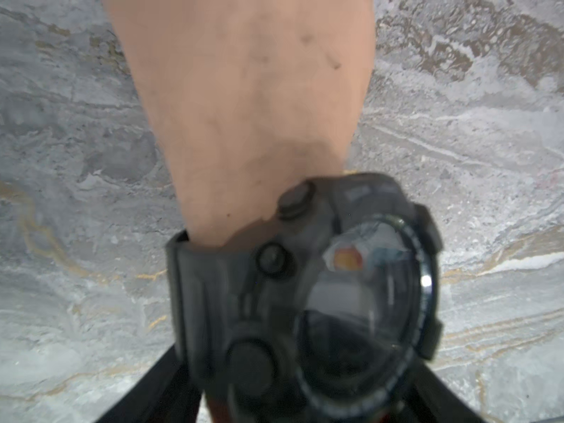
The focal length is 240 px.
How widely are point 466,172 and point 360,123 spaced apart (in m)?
0.059

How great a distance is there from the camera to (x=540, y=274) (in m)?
0.125

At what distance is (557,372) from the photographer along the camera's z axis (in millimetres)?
135

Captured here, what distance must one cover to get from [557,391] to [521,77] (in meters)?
0.167

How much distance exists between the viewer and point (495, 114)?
0.359 feet

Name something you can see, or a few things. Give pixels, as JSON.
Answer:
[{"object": "watch", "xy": [322, 300]}]

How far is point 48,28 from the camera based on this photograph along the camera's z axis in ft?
0.317

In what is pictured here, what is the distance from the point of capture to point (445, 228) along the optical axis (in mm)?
119

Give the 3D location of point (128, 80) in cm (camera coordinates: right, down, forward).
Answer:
(-6.5, -5.2, 10.1)

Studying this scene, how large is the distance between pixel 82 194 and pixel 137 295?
0.050m

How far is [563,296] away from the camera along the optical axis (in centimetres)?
12.8

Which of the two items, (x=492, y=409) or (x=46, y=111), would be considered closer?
(x=46, y=111)

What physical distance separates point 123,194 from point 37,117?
4.5 centimetres

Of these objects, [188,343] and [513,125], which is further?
[513,125]

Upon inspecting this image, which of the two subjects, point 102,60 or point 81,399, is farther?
point 81,399

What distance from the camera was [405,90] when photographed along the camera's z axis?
0.106 metres

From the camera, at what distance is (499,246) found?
0.121 meters

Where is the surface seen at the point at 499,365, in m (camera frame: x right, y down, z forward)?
(0.123, 0.081, 0.133)
